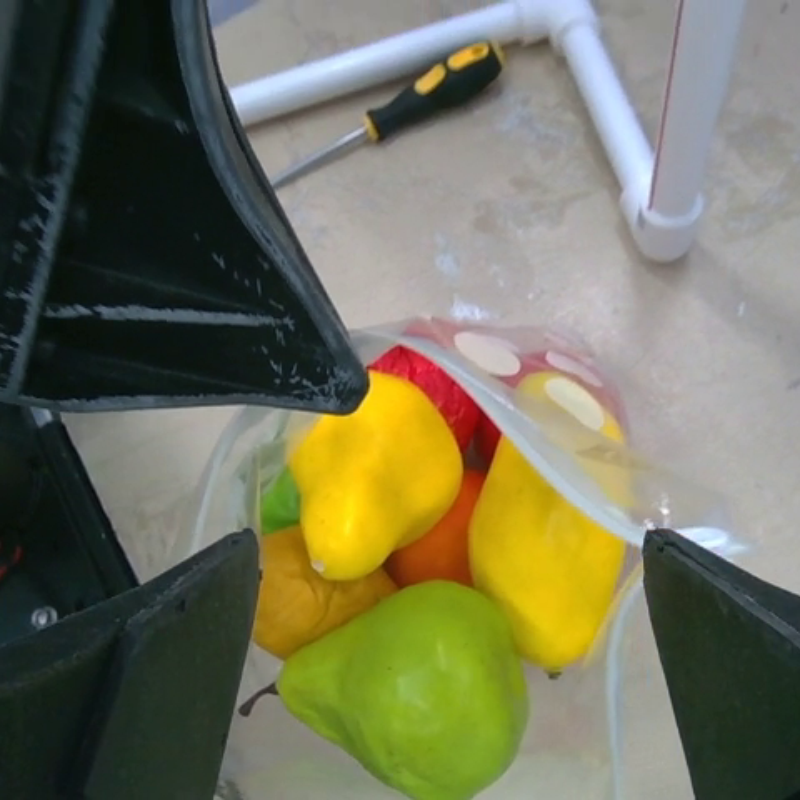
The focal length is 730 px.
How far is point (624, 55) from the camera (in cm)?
49.5
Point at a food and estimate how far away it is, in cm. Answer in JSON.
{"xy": [384, 467], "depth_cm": 27.3}
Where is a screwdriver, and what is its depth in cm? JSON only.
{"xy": [417, 104], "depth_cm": 48.1}
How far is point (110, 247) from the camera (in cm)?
13.4
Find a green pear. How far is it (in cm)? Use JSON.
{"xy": [407, 694], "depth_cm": 23.6}
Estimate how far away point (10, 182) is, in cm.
10.8
